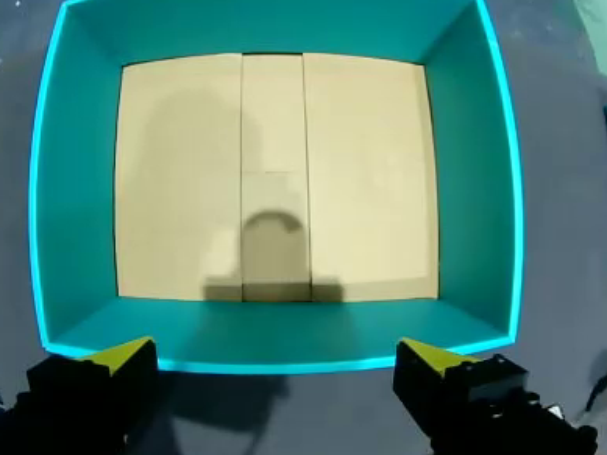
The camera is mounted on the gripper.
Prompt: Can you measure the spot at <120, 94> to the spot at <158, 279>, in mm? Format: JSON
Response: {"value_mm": 216}

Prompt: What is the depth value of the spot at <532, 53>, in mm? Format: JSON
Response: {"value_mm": 356}

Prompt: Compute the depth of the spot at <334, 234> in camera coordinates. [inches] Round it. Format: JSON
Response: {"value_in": 13}

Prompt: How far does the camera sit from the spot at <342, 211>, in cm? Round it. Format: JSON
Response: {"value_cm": 34}

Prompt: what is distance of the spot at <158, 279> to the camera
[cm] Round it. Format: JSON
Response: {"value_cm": 32}

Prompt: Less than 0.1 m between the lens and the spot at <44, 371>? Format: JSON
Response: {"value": true}

